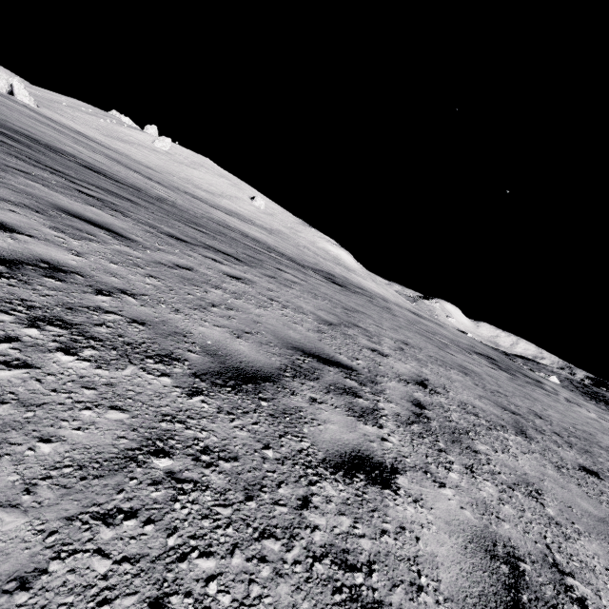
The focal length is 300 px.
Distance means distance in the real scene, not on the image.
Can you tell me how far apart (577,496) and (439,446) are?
2.29 meters

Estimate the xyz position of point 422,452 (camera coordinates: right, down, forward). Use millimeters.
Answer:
(1094, 1377, 2834)

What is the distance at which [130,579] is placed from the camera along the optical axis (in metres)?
0.97

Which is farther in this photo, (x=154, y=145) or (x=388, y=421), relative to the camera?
(x=154, y=145)

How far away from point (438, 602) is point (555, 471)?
168 inches

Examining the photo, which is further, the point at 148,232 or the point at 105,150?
the point at 105,150

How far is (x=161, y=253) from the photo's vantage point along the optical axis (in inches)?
202

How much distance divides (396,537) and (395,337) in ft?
27.3

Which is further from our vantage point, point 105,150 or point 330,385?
point 105,150

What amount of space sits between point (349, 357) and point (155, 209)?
9.25 metres

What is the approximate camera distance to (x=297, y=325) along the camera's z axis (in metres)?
5.00

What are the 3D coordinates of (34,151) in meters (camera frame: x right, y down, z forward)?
(-8.42, -4.76, 9.50)

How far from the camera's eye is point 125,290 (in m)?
3.01

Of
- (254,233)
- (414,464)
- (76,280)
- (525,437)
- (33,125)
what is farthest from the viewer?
(254,233)

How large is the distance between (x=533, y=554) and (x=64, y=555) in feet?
9.34

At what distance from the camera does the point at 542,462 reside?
444cm

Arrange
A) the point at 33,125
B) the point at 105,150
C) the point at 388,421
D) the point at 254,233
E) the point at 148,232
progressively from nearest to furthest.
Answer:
the point at 388,421
the point at 148,232
the point at 33,125
the point at 254,233
the point at 105,150

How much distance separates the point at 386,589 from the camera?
1.36m

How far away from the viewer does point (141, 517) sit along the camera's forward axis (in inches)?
45.3

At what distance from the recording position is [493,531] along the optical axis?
2.19 metres

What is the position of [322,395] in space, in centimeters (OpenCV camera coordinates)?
(17, 88, 295)

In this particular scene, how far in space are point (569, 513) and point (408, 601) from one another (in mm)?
3049

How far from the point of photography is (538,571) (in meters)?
2.01
